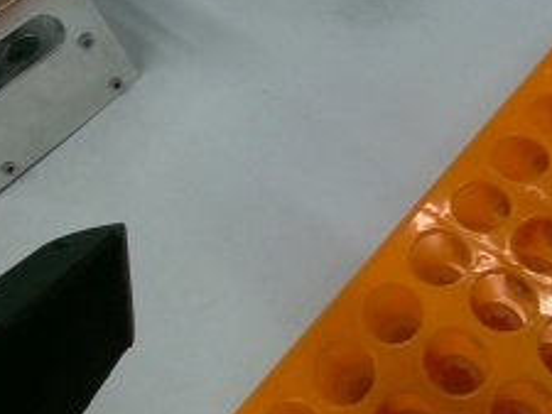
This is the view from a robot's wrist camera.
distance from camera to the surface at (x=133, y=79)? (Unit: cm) Its depth is about 30.8 cm.
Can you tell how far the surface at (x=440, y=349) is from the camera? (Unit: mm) Roughly 147 mm.
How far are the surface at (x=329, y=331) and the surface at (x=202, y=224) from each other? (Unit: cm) Somewhere around 10.8 cm.
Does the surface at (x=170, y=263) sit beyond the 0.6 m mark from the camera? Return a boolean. False
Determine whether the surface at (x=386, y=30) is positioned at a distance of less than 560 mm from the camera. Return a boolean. True
